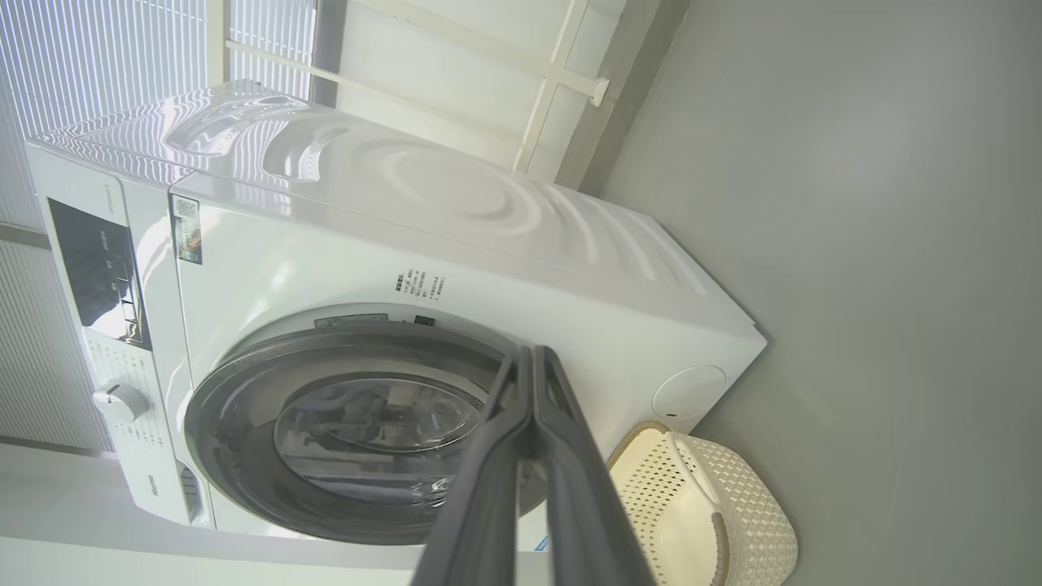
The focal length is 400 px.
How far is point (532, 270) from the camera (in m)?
0.46
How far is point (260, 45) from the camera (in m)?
1.04
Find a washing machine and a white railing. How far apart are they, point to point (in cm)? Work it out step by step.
Washing machine: pixel (316, 267), depth ≈ 39.9 cm
White railing: pixel (523, 59), depth ≈ 112.9 cm
Difference across the image ≈ 73.0 cm
Depth difference = 112.9 - 39.9 = 73.0 cm
Distance = √(difference across the image² + depth difference²) = √(73.0² + 73.0²) = 103.2 cm
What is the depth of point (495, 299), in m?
0.43
